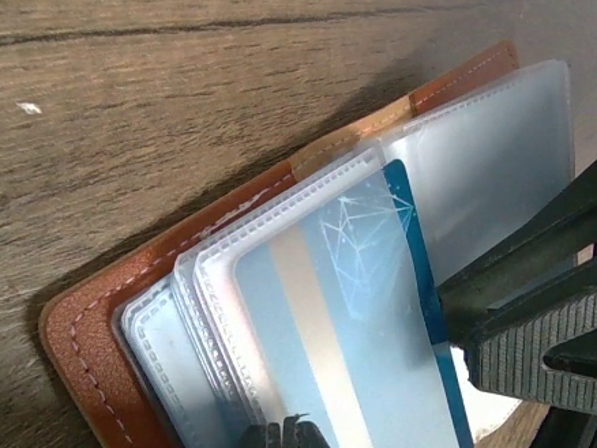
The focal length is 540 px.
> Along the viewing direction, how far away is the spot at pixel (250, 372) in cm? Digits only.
9.0
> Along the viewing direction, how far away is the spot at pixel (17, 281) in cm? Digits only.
7.1
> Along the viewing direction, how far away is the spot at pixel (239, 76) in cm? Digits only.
10.5
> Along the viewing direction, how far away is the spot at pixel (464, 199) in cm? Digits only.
14.0
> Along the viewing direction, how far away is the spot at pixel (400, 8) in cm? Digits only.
15.3
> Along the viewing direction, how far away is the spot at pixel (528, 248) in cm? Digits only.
13.3
